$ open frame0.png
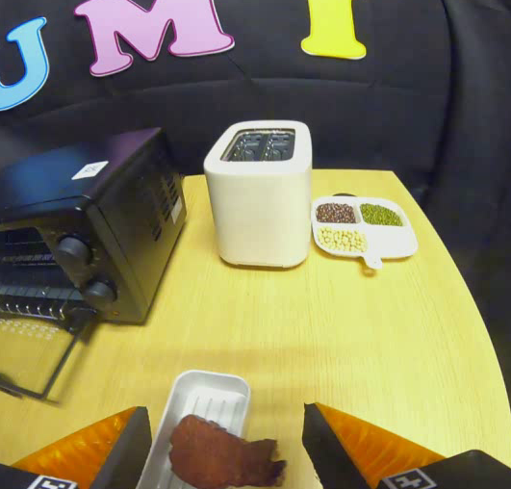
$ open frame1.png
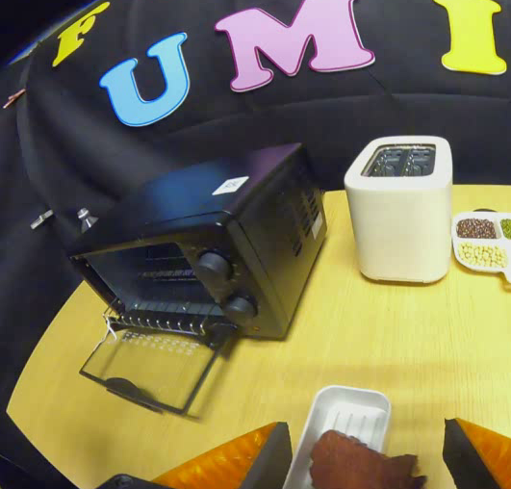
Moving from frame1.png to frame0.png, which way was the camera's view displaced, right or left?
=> right
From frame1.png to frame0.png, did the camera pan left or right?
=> right
